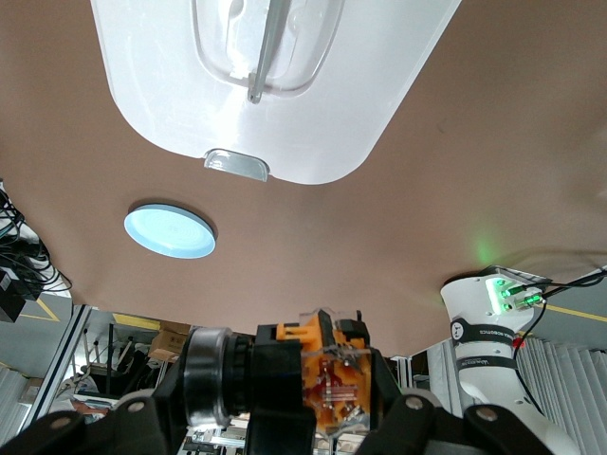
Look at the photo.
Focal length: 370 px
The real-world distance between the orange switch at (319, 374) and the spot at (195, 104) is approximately 268 millimeters.
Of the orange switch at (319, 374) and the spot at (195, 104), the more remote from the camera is the spot at (195, 104).
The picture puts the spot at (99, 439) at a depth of 103 millimeters.
